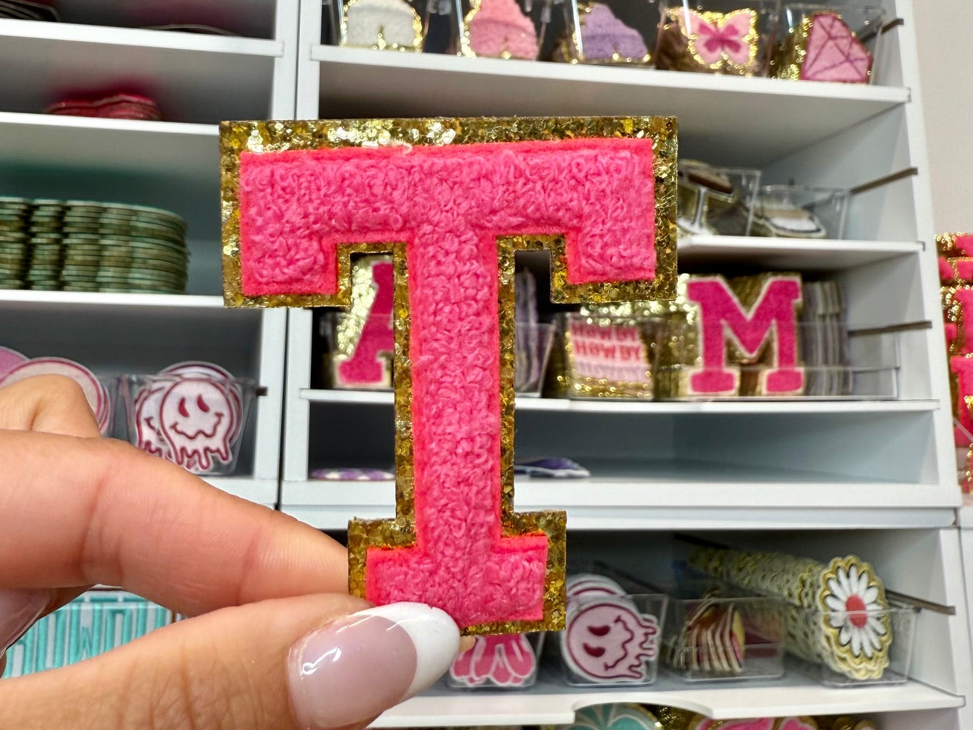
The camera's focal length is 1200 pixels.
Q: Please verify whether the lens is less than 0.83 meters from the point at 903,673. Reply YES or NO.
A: YES
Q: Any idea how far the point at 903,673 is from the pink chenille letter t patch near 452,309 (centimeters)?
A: My estimate is 34.2 centimeters.
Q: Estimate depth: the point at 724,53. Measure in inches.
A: Depth: 19.3 inches.
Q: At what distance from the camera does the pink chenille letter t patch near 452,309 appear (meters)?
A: Around 0.209 meters.
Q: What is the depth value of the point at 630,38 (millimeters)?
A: That's 476 millimeters.
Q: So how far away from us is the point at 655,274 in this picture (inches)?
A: Estimated at 8.4 inches.
